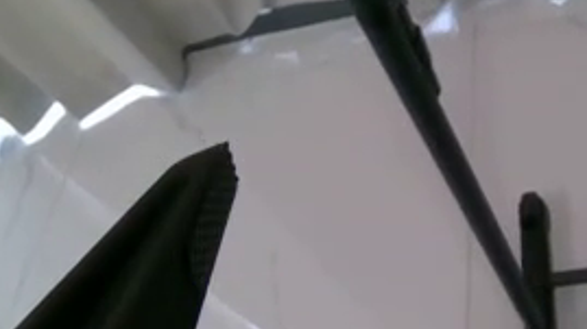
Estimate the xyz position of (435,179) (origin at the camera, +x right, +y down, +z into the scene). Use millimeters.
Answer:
(214, 23, 1052)

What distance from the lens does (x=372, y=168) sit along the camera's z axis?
1.127 meters

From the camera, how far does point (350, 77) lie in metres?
1.281

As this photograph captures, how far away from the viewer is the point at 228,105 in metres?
1.384

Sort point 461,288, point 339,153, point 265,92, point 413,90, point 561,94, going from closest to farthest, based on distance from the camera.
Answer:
point 413,90, point 461,288, point 561,94, point 339,153, point 265,92

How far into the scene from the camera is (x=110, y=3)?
1382mm

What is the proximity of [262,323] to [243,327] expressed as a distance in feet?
0.102

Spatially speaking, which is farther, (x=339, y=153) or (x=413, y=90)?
(x=339, y=153)

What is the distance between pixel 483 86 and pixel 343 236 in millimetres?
334

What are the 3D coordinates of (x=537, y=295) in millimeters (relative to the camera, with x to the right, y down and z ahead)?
(300, 163, 835)

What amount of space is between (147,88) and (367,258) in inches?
25.95

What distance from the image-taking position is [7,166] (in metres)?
1.554

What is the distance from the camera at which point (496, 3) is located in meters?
1.221

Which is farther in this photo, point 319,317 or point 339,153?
point 339,153

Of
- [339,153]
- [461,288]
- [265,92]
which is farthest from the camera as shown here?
[265,92]

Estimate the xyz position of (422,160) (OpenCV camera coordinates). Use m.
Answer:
(0.200, -0.006, 1.086)

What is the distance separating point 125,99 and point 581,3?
35.60 inches

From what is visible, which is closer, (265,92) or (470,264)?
(470,264)

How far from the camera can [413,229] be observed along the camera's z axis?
101.8 centimetres

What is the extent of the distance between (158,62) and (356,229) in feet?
1.948

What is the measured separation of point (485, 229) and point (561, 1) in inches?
27.26

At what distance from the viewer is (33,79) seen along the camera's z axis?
59.49 inches

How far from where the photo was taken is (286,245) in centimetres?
111.2
